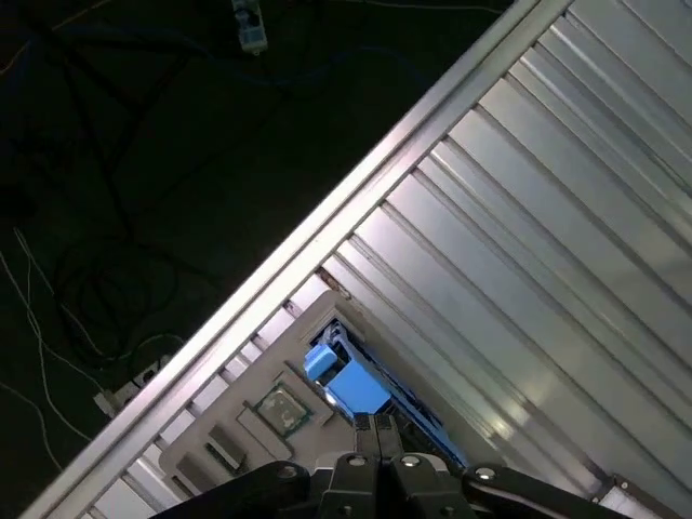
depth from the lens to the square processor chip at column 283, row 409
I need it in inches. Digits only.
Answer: 13.7
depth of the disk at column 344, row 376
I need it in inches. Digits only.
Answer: 8.2
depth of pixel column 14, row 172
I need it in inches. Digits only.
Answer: 46.8
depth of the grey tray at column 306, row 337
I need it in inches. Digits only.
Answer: 13.9
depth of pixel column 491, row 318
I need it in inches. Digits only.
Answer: 14.6
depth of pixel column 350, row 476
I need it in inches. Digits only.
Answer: 4.1
